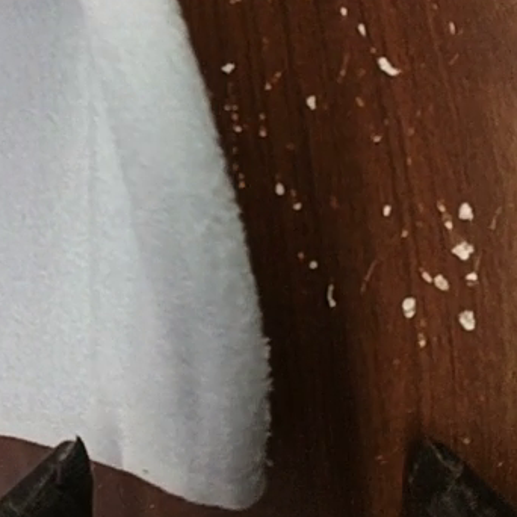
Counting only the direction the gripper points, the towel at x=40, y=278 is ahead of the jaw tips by 7.4cm.
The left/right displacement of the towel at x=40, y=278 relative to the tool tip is 7.2cm to the left.
